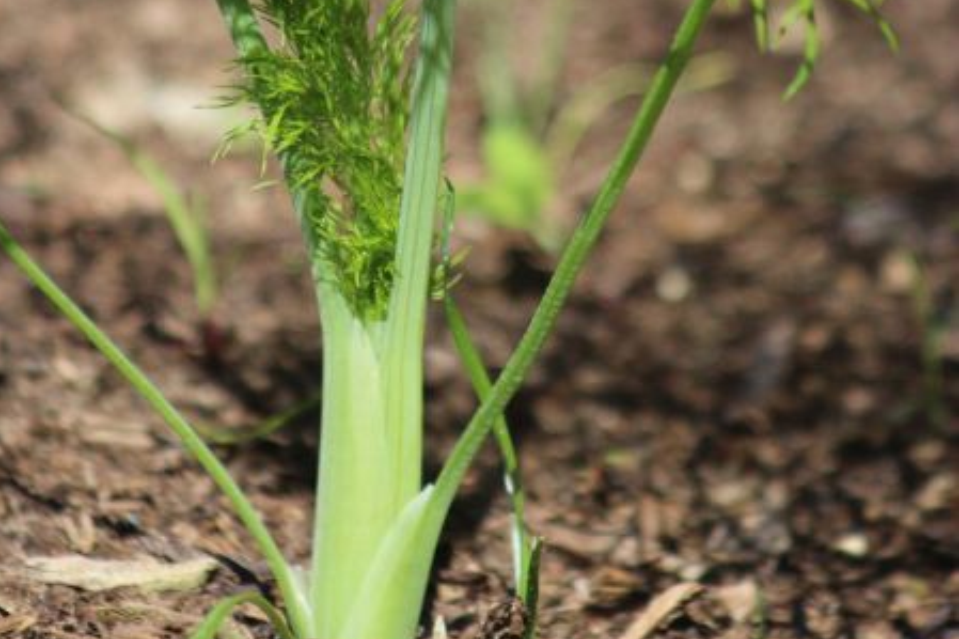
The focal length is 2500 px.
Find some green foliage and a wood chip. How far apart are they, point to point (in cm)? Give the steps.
Green foliage: pixel (308, 16), depth: about 49.6 cm
Wood chip: pixel (120, 571), depth: about 53.6 cm
Offset across the image: about 12.7 cm
Depth offset = 53.6 - 49.6 = 4.0 cm
Total distance = sqrt(offset across the image^2 + depth offset^2) = sqrt(12.7^2 + 4.0^2) = 13.3 cm
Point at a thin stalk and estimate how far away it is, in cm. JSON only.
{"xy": [618, 176], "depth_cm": 46.4}
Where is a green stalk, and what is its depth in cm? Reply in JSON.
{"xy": [385, 351], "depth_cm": 49.4}
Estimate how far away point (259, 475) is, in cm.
60.0
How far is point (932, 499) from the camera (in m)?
0.601
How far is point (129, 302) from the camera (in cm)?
68.3
